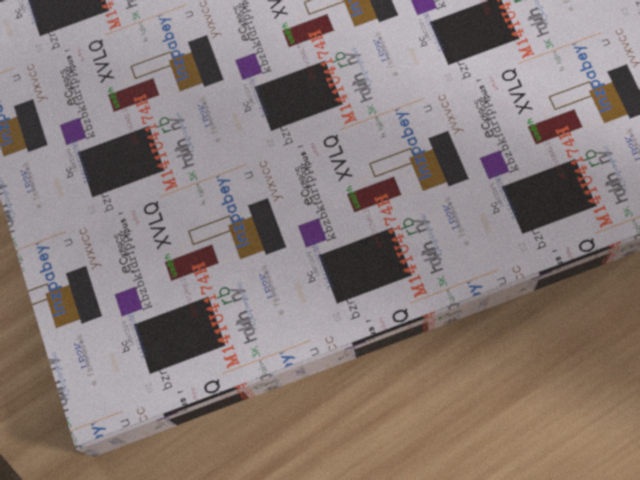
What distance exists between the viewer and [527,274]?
36.3 centimetres

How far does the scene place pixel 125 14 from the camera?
0.398 metres

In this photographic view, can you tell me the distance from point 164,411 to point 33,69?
123 millimetres

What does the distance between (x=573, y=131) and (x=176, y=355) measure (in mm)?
142

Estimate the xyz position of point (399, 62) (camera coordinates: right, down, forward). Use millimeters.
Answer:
(26, -57, 386)

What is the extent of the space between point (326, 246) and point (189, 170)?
51 millimetres

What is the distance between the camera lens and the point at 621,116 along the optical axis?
375mm

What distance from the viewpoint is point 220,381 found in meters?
0.361

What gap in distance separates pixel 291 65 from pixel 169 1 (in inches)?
1.88

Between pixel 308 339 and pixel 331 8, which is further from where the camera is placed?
pixel 331 8

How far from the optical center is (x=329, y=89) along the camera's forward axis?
0.385m

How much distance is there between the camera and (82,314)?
0.370 m

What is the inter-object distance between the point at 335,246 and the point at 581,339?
0.083 meters

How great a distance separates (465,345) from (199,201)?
3.77 inches

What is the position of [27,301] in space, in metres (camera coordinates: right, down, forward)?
(-0.097, 0.020, 0.395)

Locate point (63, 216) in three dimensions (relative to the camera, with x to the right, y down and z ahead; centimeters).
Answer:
(-8.1, -0.7, 38.0)

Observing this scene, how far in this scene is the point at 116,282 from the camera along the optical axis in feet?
1.222

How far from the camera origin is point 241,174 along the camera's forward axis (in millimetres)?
379

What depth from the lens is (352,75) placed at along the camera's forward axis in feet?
1.266
